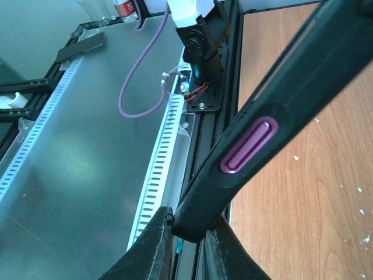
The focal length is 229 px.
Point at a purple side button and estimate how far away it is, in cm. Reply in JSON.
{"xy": [249, 146], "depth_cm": 5.9}
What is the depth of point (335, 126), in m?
0.37
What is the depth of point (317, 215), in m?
0.31
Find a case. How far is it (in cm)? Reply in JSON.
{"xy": [279, 111], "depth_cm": 5.3}
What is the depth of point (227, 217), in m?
0.34
